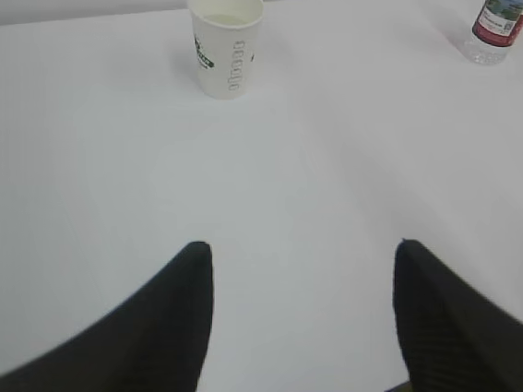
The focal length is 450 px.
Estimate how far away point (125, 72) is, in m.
0.577
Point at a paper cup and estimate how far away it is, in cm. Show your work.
Position in the image: (226, 9)
Opposite edges: (195, 40), (255, 40)
Size in pixels = 255 - 195 = 60 px
Actual size: about 6.9 cm
Depth = focal length * actual size / size in pixels = 450 * 6.9 / 60 = 51.8 cm
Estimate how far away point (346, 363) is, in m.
0.370
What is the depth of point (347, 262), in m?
0.432
